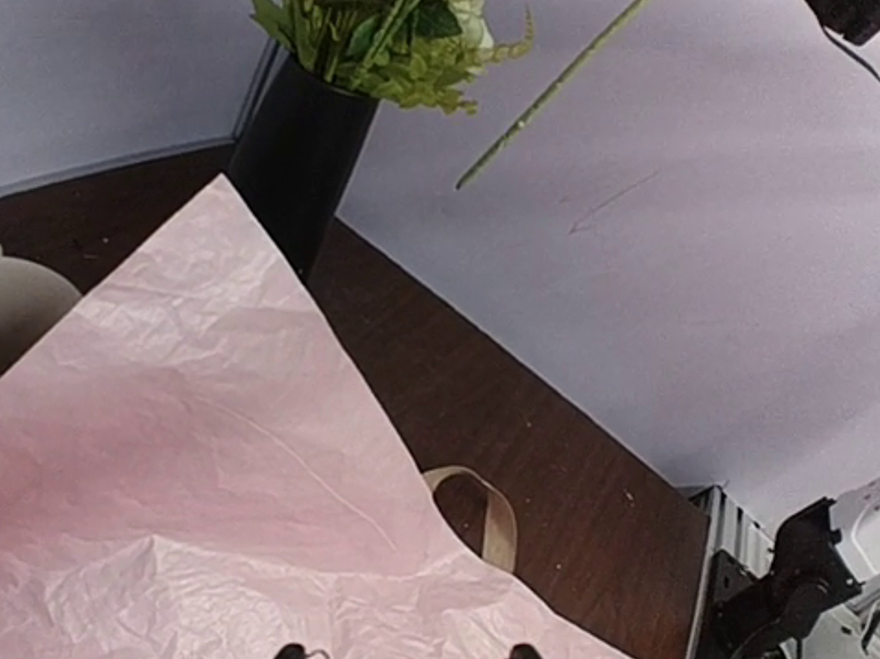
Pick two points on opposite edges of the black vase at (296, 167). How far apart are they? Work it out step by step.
Actual size ≈ 8.2 cm
Edges: (239, 143), (346, 188)
Apparent size = sqrt((346 - 239)^2 + (188 - 143)^2) = 116 px
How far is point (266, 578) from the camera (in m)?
0.327
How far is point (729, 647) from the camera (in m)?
0.442
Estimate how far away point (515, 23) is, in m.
0.571
